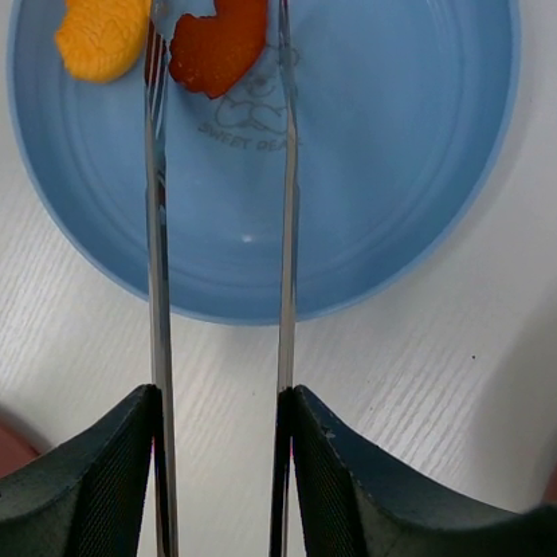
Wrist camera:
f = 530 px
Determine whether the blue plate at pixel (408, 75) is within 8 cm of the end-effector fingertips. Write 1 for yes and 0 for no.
0

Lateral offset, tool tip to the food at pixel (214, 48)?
0.4 cm to the left

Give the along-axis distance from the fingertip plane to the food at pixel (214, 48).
14.1 cm

